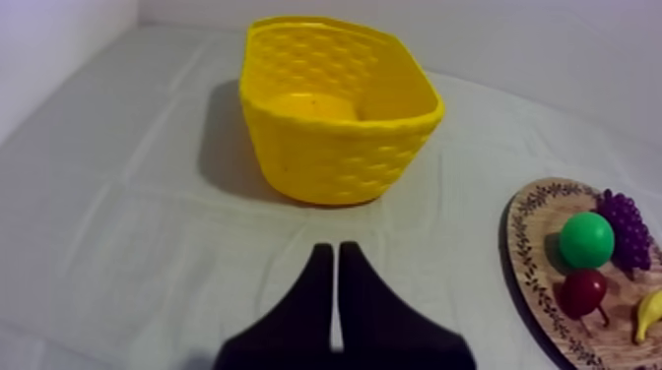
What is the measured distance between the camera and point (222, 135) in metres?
0.443

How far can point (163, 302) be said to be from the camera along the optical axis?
274 millimetres

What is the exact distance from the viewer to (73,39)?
466 millimetres

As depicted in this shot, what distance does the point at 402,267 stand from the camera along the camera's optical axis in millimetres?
346

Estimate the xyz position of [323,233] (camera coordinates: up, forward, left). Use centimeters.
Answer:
(-4.3, 35.9, 0.7)

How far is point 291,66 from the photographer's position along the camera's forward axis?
0.483 m

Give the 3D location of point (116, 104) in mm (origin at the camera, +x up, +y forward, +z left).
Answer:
(115, 458, 295)

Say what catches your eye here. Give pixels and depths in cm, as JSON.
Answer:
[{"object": "small red fruit", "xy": [584, 292], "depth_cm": 30.3}, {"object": "basket", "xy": [341, 148], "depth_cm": 31.0}]

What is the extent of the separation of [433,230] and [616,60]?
655 millimetres

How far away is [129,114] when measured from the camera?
446 mm

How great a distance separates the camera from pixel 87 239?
30.0 centimetres

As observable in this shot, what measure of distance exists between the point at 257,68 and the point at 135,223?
22.6 centimetres

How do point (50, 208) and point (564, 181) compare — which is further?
point (564, 181)

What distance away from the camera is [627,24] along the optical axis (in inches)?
22.37

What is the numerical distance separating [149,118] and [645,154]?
3.313 ft

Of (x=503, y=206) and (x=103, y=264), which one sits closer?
(x=103, y=264)

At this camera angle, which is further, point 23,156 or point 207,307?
point 23,156

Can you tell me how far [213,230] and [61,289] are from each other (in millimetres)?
154
